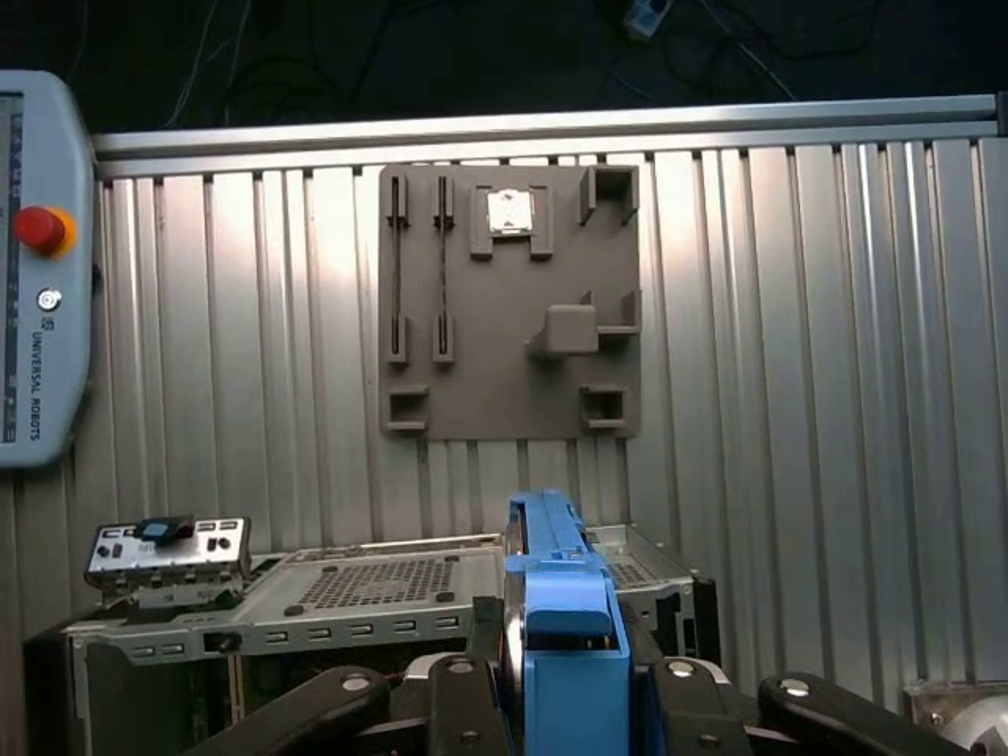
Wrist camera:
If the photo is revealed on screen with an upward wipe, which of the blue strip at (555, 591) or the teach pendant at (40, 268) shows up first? the blue strip
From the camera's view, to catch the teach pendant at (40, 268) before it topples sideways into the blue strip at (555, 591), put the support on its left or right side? right
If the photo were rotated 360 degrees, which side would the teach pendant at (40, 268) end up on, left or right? left
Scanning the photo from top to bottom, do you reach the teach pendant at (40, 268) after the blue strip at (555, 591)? no
